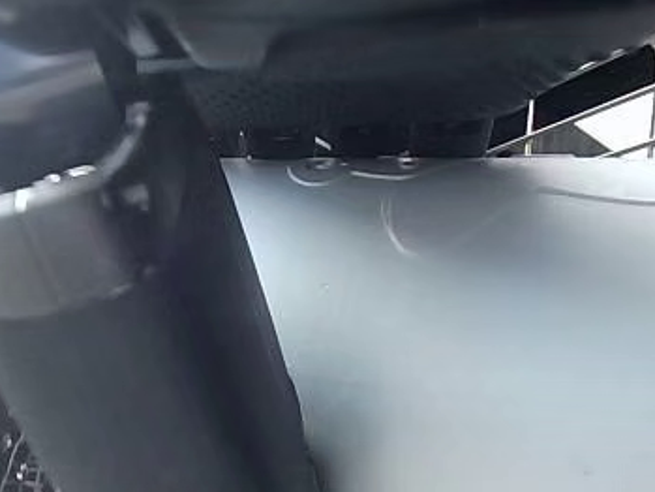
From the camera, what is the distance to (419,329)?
8.2 cm

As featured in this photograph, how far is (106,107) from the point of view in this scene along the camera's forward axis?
5.3 centimetres

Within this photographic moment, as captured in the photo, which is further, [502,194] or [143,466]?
[502,194]

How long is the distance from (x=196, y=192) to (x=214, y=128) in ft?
0.07

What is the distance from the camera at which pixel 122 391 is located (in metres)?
0.06

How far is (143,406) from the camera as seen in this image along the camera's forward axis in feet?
0.19

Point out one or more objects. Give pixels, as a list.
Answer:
- cup (526, 353)

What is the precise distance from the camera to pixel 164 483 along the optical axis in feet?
0.22

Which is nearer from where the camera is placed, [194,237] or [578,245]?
[194,237]

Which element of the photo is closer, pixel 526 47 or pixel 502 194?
pixel 526 47

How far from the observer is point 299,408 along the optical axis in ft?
0.27

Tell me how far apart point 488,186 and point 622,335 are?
29 millimetres

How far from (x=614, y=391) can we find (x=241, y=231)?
0.06 metres

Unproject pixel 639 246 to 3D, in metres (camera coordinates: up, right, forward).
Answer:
(-0.001, 0.045, 0.087)

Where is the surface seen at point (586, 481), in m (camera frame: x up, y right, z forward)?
(-0.034, 0.037, 0.079)

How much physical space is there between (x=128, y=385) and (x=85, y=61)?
0.03 meters

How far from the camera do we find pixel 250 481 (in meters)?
0.07

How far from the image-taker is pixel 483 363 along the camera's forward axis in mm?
79
